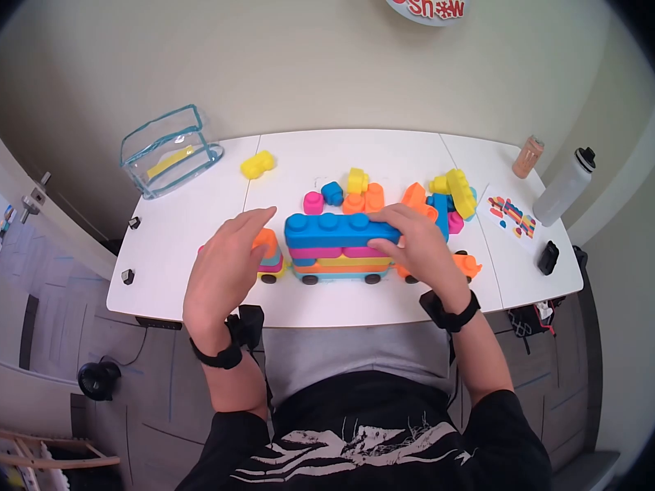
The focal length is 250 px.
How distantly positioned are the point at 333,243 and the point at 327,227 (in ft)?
0.086

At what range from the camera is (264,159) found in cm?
63.1

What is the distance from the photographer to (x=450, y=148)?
70.6 centimetres

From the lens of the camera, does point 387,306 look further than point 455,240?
No

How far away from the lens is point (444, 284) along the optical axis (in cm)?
31.4

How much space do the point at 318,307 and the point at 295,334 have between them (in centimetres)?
9.7

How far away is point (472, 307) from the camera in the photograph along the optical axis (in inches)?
12.51

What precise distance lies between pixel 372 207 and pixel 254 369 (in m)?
0.403

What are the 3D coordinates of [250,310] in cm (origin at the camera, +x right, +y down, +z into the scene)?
(-9.8, 8.3, 30.3)

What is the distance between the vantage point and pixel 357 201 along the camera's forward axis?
54.5cm

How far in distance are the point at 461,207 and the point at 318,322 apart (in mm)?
392

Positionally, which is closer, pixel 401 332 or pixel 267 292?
pixel 267 292

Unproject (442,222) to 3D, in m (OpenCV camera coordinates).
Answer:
(0.254, -0.050, 0.512)

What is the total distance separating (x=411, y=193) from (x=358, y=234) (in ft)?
0.853

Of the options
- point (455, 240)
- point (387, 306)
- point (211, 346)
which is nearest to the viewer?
point (211, 346)

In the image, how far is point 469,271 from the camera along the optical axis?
469 millimetres

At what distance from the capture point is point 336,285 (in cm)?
49.7

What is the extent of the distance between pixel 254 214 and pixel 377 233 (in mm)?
179

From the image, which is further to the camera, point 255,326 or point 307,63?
point 307,63

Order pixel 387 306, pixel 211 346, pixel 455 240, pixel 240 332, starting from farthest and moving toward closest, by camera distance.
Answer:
pixel 455 240 > pixel 387 306 > pixel 240 332 > pixel 211 346

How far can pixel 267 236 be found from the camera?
39.8 cm

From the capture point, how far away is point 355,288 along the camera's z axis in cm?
49.5

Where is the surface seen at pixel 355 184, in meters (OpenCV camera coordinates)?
(0.064, -0.136, 0.544)
